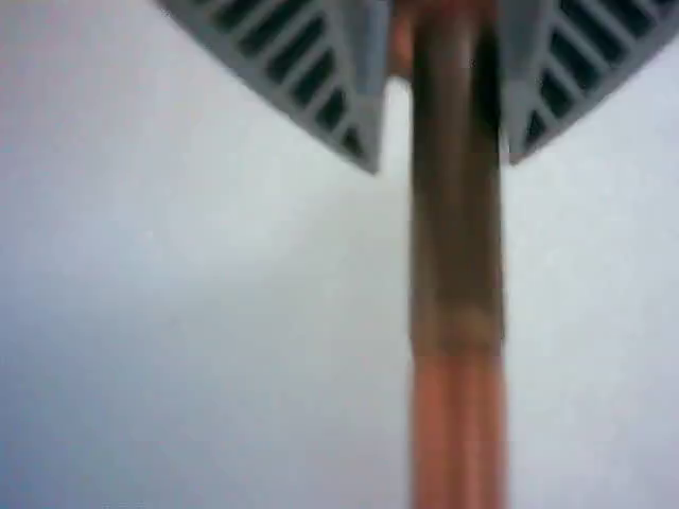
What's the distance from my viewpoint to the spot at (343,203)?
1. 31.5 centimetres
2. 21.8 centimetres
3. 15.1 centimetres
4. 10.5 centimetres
3
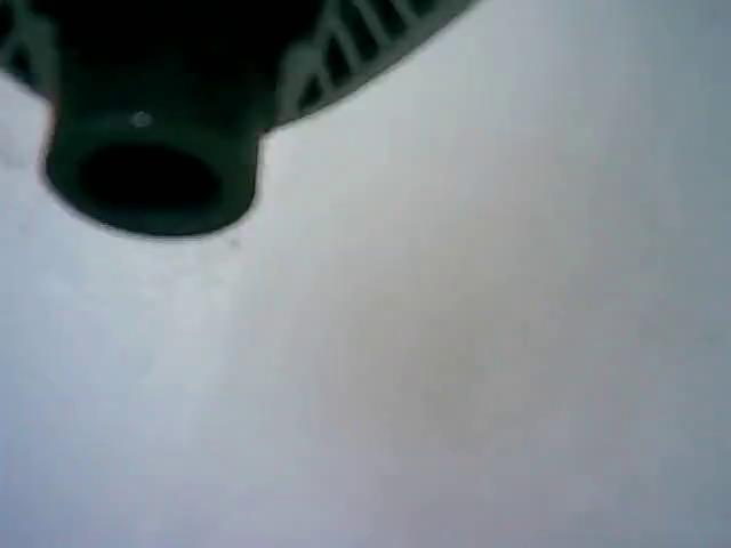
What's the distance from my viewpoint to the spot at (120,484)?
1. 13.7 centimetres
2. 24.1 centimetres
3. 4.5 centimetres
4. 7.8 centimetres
2
